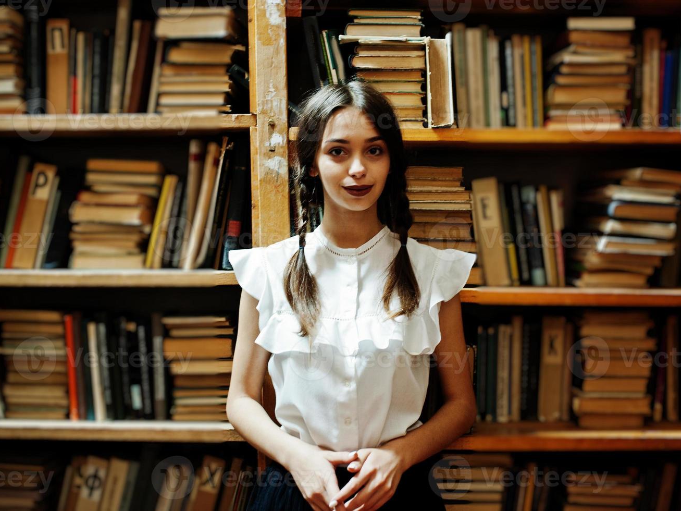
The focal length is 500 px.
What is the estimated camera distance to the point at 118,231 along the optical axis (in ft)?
4.42

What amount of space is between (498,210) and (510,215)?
40 mm

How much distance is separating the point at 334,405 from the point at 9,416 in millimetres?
971

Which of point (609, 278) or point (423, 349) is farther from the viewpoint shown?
point (609, 278)

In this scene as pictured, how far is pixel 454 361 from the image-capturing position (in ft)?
3.66

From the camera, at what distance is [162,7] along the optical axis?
4.36ft

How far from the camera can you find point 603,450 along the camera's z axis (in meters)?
1.41

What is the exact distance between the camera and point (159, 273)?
1271 mm

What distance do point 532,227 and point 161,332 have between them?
1.04m

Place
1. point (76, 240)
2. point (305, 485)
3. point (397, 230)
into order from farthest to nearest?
point (76, 240), point (397, 230), point (305, 485)

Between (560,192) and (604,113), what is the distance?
0.22 m

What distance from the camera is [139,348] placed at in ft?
4.41

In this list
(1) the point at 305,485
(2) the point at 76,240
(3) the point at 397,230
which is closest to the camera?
(1) the point at 305,485

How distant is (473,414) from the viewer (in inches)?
44.8

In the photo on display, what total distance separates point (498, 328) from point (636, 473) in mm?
570

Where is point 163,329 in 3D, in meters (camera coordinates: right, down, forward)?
(-0.48, 0.20, 1.35)

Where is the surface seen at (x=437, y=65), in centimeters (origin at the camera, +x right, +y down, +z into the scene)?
(24, -47, 122)

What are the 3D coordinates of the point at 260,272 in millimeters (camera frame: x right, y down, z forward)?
(-181, 38, 1124)

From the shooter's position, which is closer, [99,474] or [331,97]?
[331,97]

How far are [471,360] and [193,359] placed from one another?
74 centimetres

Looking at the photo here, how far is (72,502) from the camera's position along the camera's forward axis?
1.40 meters

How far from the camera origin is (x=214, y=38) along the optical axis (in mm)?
1298
